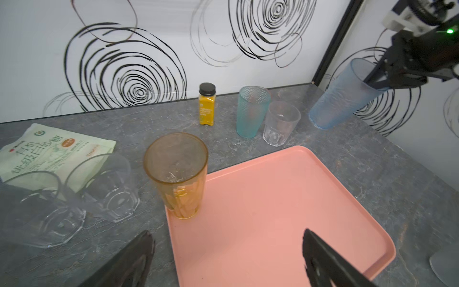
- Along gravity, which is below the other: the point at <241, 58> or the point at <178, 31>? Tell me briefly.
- The point at <241, 58> is lower.
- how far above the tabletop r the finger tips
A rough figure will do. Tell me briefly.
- I'd estimate 21 cm.
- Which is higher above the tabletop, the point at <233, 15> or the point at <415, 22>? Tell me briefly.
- It's the point at <415, 22>.
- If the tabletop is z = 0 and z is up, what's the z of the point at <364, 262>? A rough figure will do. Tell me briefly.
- Its height is 0 cm.
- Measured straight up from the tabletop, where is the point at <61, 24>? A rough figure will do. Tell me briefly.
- Its height is 18 cm.
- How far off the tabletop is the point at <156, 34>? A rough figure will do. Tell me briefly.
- Its height is 17 cm.
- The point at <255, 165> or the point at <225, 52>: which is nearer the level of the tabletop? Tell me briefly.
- It's the point at <255, 165>.
